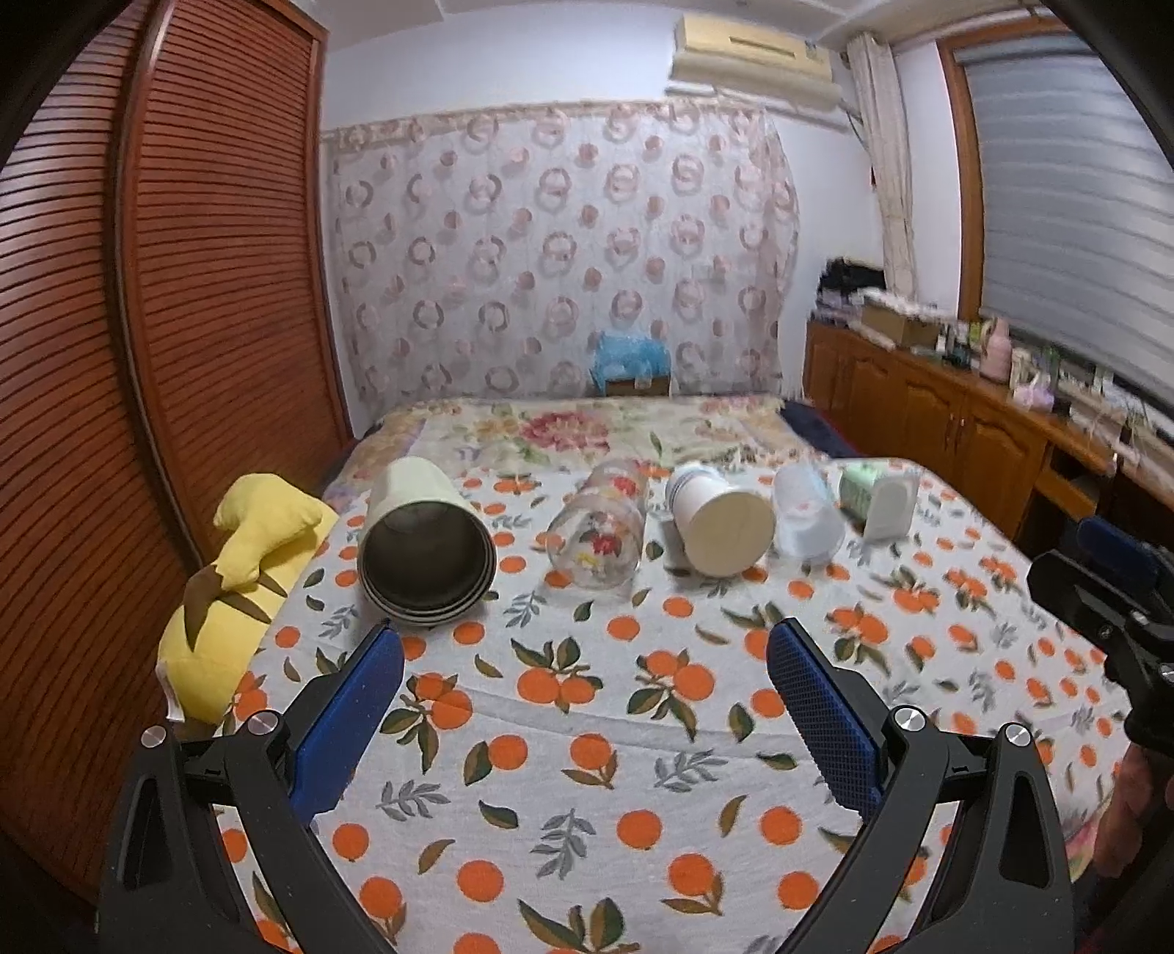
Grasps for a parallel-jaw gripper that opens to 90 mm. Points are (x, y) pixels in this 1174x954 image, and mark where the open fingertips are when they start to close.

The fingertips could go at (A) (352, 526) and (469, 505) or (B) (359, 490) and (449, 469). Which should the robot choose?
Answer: A

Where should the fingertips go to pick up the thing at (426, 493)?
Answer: [[354, 530], [463, 496]]

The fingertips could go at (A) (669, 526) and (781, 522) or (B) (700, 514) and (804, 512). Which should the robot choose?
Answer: A

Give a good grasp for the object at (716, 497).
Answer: [[668, 518], [781, 522]]

